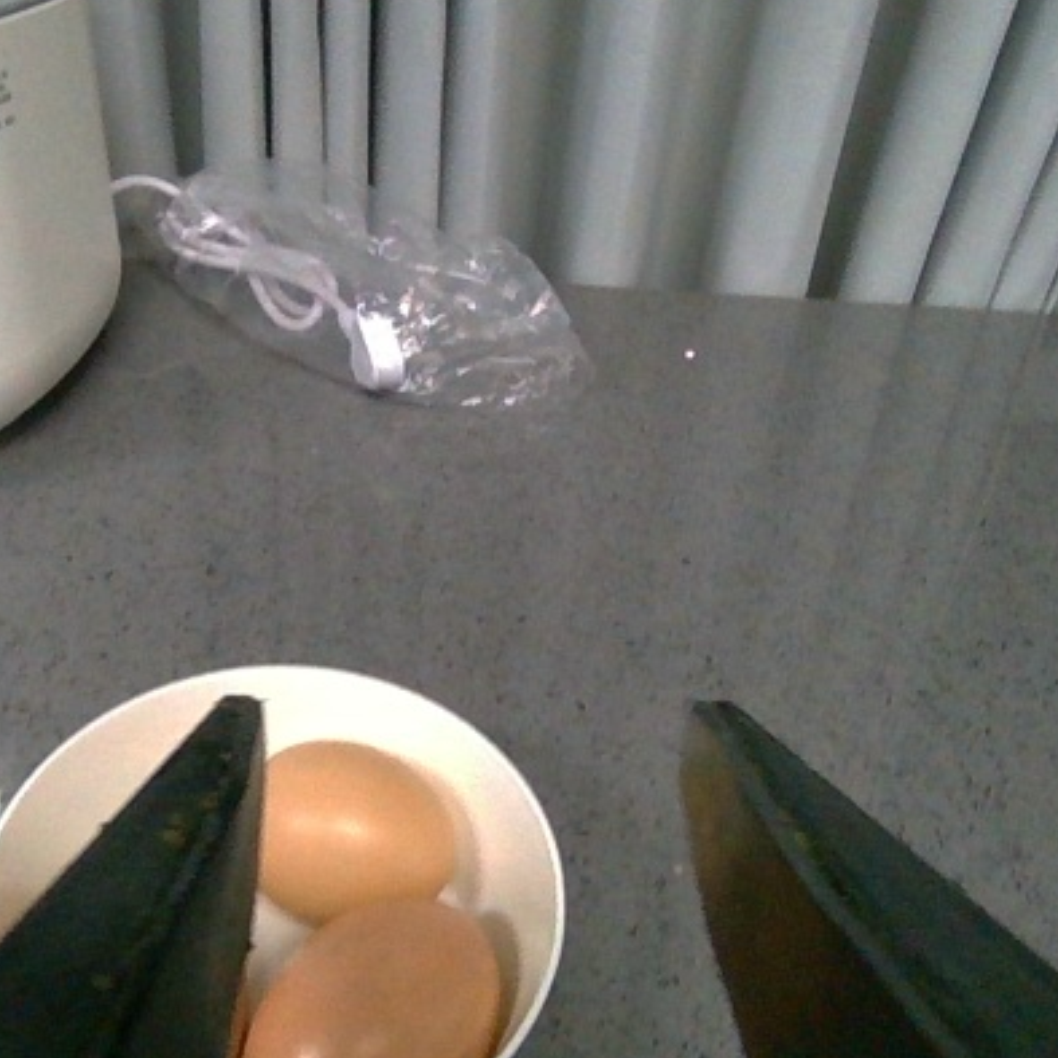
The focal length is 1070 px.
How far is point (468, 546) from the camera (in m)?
0.39
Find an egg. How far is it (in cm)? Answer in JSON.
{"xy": [377, 1024], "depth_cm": 19.1}
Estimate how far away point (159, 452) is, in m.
0.44
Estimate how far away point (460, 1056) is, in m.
0.19
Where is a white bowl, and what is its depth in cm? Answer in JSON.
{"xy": [508, 884], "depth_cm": 23.1}
